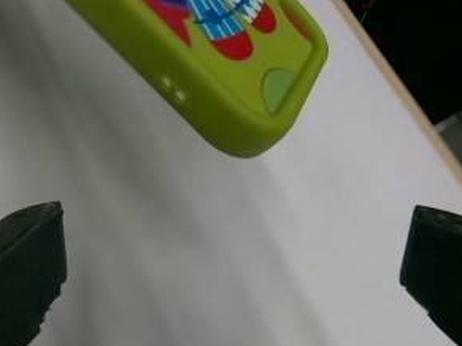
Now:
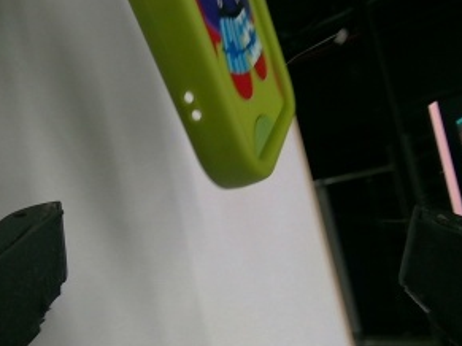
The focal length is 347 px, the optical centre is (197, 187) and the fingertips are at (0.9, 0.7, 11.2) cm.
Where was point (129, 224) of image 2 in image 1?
[199, 223]
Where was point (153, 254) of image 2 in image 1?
[235, 246]
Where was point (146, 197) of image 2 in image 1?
[214, 193]
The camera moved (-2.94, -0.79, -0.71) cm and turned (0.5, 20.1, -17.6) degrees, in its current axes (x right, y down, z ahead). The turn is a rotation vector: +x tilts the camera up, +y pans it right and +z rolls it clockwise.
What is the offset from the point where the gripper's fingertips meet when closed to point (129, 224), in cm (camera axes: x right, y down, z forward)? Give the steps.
Match in image 1: (199, 223)
Lens distortion: small
Corrected for the turn = (199, 223) rotated by (-0.5, -20.1, 17.6) degrees = (62, 208)
Shift in x = 62 - 129 = -67 px
Pixels from centre = 62 - 197 = -135 px
Depth = (focal length * move right - pixels from centre * move ahead) / shift = (347 * (-2.94) - (-135) * (-0.71)) / (-67) = (-1020.18 - 95.85) / (-67) = -1116.03 / (-67) = 16.7 cm
Right of the camera = (x - centre x) * depth / focal length = (129 - 197) * 16.7 / 347 = -3.3 cm
Down from the camera = (y - centre y) * depth / focal length = (224 - 187) * 16.7 / 347 = 1.8 cm
Offset = (right, down, depth) - fingertips = (-3.3, 1.8, 16.7) - (0.9, 0.7, 11.2) = (-4.2, 1.1, 5.5) cm
Is that point where the fingertips would close? no
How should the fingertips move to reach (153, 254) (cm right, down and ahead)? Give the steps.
Match in image 1: (235, 246)
Lens distortion: small
Corrected for the turn = (235, 246) rotated by (-0.5, -20.1, 17.6) degrees = (92, 241)
Shift in x = 92 - 153 = -61 px
Pixels from centre = 92 - 197 = -105 px
Depth = (focal length * move right - pixels from centre * move ahead) / shift = (347 * (-2.94) - (-105) * (-0.71)) / (-61) = (-1020.18 - 74.55) / (-61) = -1094.73 / (-61) = 17.9 cm
Right of the camera = (x - centre x) * depth / focal length = (153 - 197) * 17.9 / 347 = -2.3 cm
Down from the camera = (y - centre y) * depth / focal length = (254 - 187) * 17.9 / 347 = 3.5 cm
Offset = (right, down, depth) - fingertips = (-2.3, 3.5, 17.9) - (0.9, 0.7, 11.2) = (-3.2, 2.8, 6.7) cm
Is that point where the fingertips would close? no
